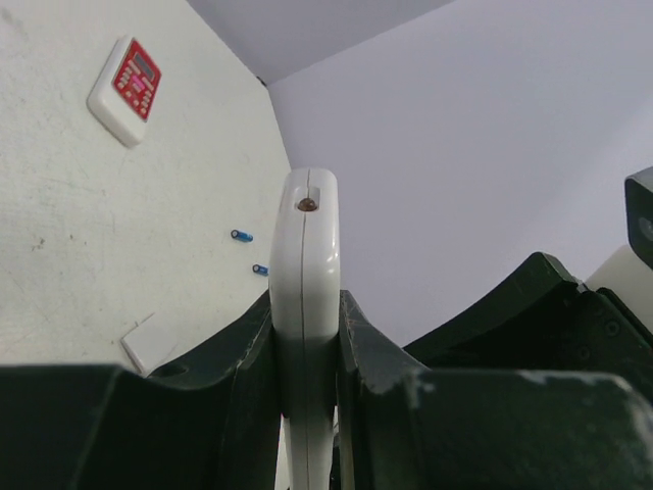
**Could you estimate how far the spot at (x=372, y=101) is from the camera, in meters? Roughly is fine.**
About 0.87 m from the camera.

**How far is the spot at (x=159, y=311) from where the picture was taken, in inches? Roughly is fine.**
Somewhere near 13 in.

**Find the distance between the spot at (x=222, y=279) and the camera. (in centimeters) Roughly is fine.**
Estimated at 46 cm.

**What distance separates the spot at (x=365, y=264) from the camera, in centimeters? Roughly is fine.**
Approximately 85 cm.

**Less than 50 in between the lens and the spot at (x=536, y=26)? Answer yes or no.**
Yes

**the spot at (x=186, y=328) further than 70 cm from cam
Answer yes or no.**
No

